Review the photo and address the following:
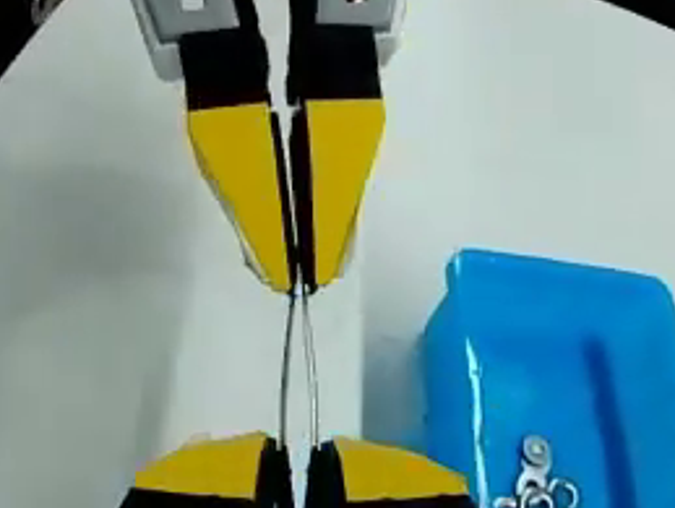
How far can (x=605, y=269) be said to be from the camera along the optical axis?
0.779ft

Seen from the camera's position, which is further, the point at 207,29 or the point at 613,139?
the point at 613,139

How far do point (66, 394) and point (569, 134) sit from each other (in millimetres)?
384

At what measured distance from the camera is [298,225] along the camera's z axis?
141 millimetres

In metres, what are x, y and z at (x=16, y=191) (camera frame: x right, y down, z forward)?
(-0.166, -0.029, 0.250)

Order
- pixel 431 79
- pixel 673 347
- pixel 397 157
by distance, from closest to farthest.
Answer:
pixel 673 347, pixel 397 157, pixel 431 79

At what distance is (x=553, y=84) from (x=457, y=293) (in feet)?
1.048

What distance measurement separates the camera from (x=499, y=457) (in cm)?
22.4

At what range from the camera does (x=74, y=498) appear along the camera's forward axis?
175mm

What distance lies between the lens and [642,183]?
0.385 meters

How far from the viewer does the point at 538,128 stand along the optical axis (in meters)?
0.393

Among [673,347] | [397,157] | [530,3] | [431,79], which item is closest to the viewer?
[673,347]

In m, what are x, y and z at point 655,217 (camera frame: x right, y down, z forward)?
(0.238, -0.021, 0.363)

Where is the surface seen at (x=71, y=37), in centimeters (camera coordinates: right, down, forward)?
(-19.0, -15.1, 33.9)

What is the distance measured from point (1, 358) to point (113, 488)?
73mm

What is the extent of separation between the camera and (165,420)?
0.204 metres

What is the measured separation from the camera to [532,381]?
252mm

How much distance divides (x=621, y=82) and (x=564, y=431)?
405mm

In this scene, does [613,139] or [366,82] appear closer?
[366,82]

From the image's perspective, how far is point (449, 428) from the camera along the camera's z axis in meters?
0.203

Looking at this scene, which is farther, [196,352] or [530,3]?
[530,3]

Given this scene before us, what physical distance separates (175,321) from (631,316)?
0.219 meters
